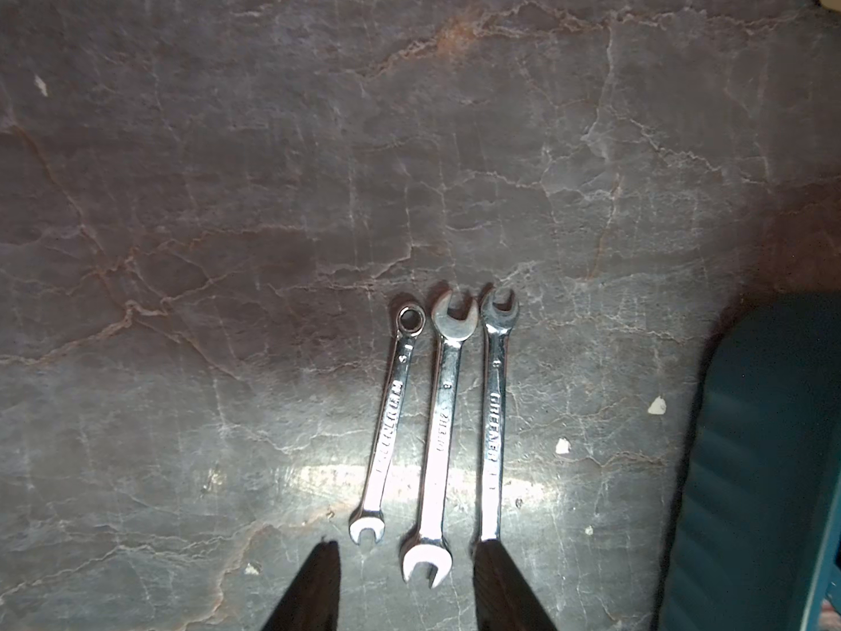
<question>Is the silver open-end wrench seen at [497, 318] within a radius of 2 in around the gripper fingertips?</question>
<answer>no</answer>
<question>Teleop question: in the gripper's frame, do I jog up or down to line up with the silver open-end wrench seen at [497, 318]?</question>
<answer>up</answer>
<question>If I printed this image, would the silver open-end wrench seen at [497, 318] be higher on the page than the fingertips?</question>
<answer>yes</answer>
